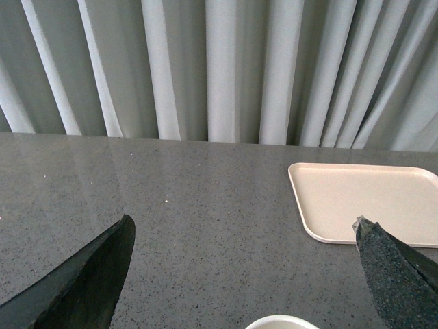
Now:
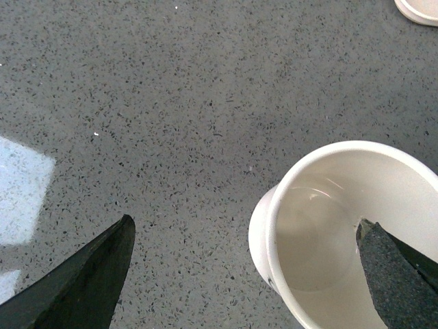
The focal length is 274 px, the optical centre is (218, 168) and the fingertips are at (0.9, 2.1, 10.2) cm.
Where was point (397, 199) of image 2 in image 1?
out of view
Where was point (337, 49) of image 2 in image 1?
[278, 262]
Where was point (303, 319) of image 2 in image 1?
out of view
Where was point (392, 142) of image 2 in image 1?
[329, 325]
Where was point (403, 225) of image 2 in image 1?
out of view
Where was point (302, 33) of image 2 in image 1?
[254, 254]
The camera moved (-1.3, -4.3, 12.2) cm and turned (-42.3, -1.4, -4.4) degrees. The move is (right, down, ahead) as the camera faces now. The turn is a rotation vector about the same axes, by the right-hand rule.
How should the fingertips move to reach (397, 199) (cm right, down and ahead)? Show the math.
Same point in image 1: out of view, so can't triangulate
Estimated depth ≈ 14.3 cm
Right of the camera ≈ 9.5 cm
Down from the camera ≈ 1.6 cm
From the fingertips = (right, down, depth) − fingertips = (9.5, 1.6, 14.3) − (0.9, 2.1, 10.2) = (8.6, -0.5, 4.1) cm
Is that point where the fingertips would close? no
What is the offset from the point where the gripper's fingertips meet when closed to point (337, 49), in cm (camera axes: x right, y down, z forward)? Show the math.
Same point in image 1: (278, 262)
Lens distortion: small
Corrected for the turn = (278, 262) rotated by (42.3, 1.4, 4.4) degrees = (288, 55)
Parallax in x = 288 − 337 = -49 px
Pixels from centre = 288 − 218 = 70 px
Depth = (focal length × move right − pixels from centre × move ahead) ÷ parallax = (274 × (-1.3) − 70 × 12.2) ÷ (-49) = (-356.2 − 854) ÷ (-49) = -1210.2 ÷ (-49) = 24.7 cm
Right of the camera ≈ 10.9 cm
Down from the camera ≈ -10.9 cm
From the fingertips = (right, down, depth) − fingertips = (10.9, -10.9, 24.7) − (0.9, 2.1, 10.2) = (10.0, -13.0, 14.5) cm
Is that point where the fingertips would close? no
